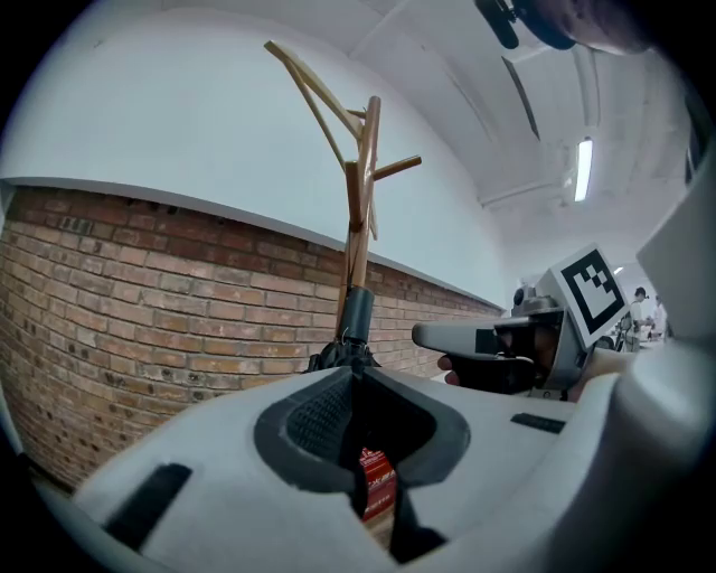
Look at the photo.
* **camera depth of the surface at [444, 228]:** 42.0 inches.
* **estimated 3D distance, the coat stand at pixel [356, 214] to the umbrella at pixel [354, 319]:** 5.2 inches.
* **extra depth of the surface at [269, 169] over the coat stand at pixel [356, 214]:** 9.0 inches.
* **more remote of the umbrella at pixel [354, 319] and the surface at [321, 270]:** The surface at [321, 270].
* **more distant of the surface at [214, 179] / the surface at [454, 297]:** The surface at [454, 297].
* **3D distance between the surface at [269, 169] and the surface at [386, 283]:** 27.8 inches.
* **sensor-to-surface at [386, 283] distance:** 34.2 inches.
